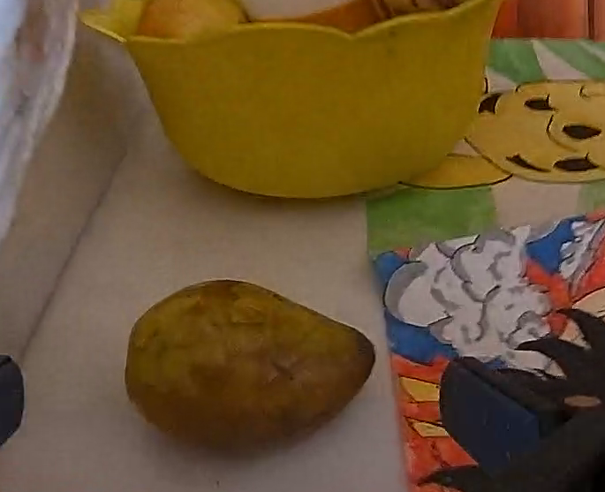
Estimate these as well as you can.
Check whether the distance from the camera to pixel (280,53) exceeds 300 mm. no
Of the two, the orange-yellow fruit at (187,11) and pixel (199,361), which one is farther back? the orange-yellow fruit at (187,11)
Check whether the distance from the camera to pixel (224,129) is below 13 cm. no
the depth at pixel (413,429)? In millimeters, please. approximately 197 mm
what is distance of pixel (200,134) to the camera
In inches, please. approximately 11.3 in
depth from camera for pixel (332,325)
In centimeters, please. approximately 19.1 cm
